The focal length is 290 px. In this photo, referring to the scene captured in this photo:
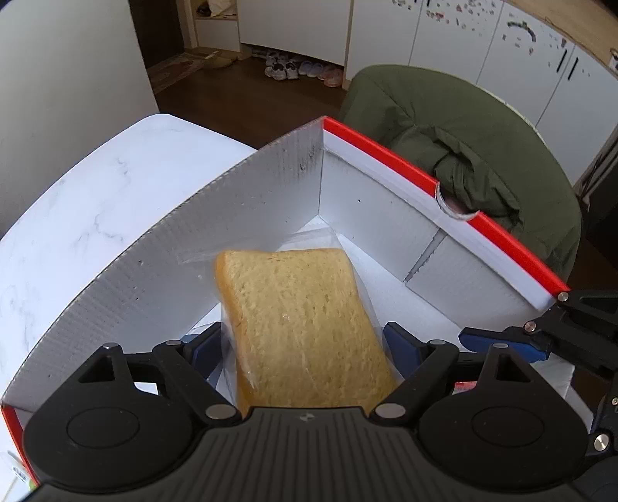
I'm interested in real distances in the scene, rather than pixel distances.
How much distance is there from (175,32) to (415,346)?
309.2cm

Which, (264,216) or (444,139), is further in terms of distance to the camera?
(444,139)

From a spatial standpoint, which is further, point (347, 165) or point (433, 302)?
point (433, 302)

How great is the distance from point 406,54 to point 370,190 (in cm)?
161.9

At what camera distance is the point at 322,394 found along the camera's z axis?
11.8 cm

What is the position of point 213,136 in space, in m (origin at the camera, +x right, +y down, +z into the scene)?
(-0.117, -0.152, 0.326)

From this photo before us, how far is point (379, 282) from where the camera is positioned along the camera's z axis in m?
0.233

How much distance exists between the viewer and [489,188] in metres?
0.366

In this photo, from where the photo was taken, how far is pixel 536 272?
0.412 ft

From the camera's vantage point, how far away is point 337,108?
1.630m

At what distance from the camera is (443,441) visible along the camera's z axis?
4.7 centimetres

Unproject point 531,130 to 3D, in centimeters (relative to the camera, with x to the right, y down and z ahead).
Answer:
(34.4, -19.5, 31.1)

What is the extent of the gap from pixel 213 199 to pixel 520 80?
5.389 feet

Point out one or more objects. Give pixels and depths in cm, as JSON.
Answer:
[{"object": "red-rimmed white box", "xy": [386, 216], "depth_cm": 19.5}, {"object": "bagged bread slice", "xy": [304, 328], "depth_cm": 13.7}]

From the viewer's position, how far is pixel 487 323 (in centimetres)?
18.1

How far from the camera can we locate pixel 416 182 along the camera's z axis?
15.4 centimetres

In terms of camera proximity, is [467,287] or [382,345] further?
[467,287]

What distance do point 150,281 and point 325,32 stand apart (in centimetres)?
193.6
